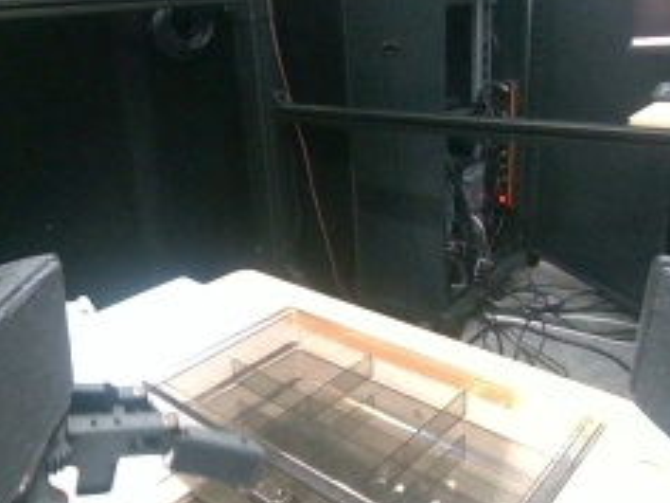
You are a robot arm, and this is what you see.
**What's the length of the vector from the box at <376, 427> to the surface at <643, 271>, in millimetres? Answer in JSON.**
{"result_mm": 1646}

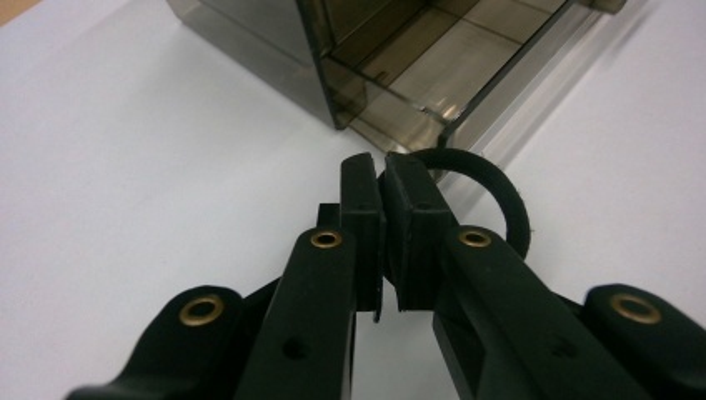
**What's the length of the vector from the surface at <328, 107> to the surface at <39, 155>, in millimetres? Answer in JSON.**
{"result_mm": 155}

